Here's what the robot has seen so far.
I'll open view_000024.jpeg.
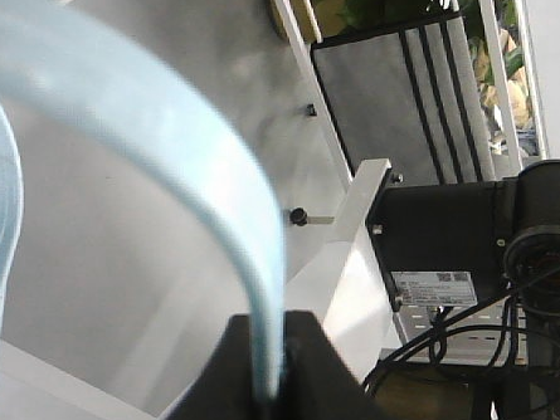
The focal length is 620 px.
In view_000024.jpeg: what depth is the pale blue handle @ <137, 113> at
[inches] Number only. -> 3.1
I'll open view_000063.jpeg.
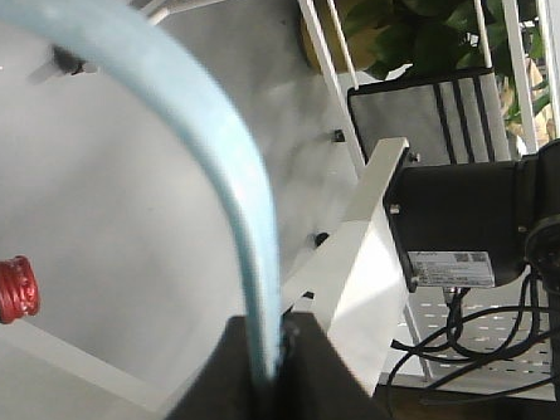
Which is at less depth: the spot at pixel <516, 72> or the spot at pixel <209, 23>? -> spot at pixel <516, 72>
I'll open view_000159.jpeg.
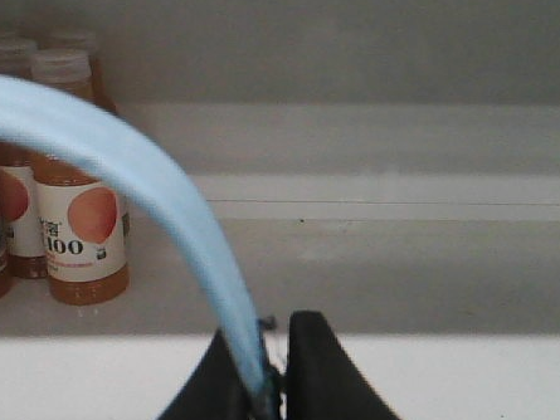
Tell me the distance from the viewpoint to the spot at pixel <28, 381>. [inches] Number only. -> 16.8
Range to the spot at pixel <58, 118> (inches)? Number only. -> 3.7
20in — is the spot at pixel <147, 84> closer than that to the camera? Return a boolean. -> False
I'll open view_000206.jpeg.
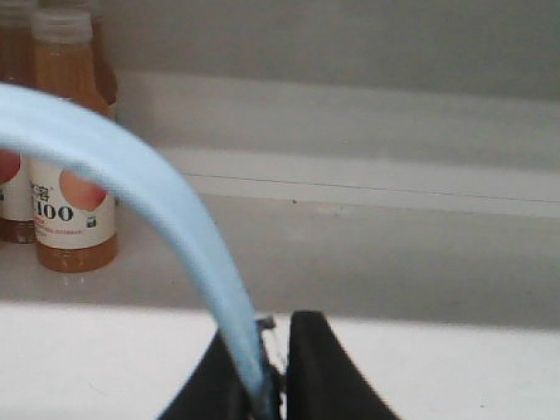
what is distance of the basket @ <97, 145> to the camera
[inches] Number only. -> 3.7
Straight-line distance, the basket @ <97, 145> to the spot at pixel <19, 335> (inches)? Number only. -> 15.2
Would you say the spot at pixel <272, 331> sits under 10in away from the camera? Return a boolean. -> False
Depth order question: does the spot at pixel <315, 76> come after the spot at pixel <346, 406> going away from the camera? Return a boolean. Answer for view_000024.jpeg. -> True
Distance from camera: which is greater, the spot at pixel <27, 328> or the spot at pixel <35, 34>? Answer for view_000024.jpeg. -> spot at pixel <27, 328>
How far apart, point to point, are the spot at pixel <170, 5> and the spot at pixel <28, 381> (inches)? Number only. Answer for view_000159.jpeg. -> 13.8
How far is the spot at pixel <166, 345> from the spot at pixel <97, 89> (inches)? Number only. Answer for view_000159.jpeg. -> 9.6
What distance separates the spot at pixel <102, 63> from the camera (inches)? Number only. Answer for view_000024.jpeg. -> 3.2
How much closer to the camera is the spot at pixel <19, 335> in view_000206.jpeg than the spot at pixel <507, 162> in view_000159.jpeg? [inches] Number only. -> 8.3
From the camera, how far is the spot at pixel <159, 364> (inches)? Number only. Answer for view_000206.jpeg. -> 16.6
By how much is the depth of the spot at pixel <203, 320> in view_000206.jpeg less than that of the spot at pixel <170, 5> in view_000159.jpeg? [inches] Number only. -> 4.2
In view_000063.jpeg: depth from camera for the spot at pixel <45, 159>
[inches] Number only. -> 44.8
